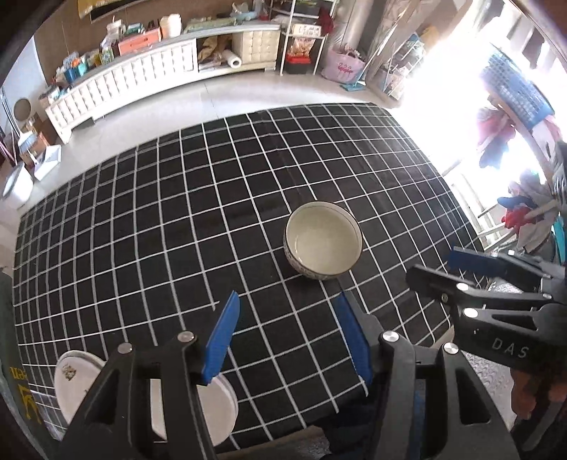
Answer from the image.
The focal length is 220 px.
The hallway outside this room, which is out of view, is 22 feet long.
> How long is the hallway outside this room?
The hallway is 22 feet long.
> How far into the scene is the cream bowl @ (323, 241), counting from the camera? In inches, please.
11.4 inches
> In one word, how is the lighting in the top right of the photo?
Bright
> The long white cabinet @ (142, 78) is how far from the camera? In inches, please.
34.1 inches
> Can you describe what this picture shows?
A robot's gripper is held above a table with a black and white grid covering, with a bowl on it, pale round dishes near the bottom edge, and a cluttered room behind.
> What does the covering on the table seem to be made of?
It seems to be made of cloth or a thin plastic sheet.
